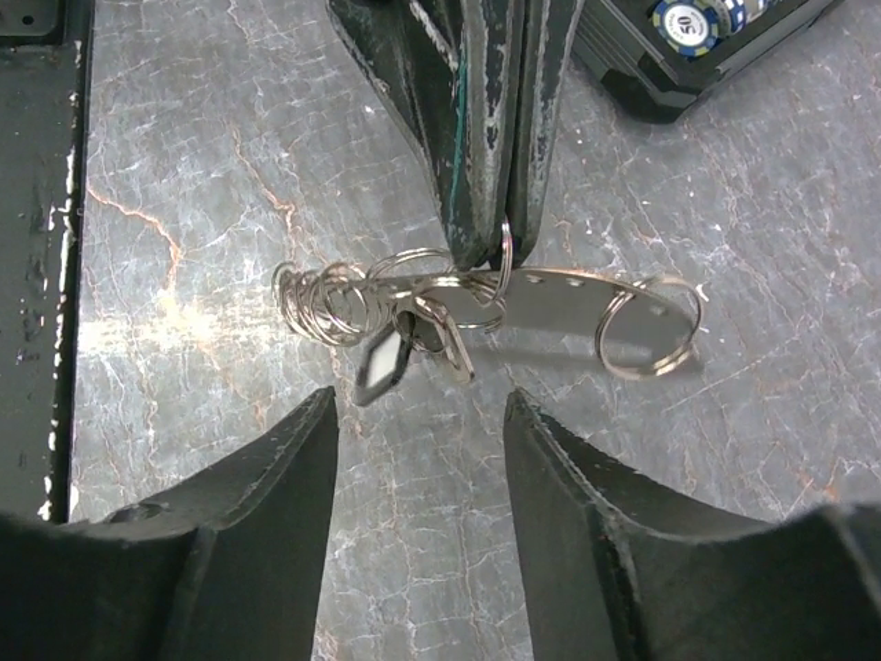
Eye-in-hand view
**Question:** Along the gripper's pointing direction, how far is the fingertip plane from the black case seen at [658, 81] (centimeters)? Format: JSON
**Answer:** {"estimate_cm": 24}

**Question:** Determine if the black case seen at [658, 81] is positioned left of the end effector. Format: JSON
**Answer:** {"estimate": false}

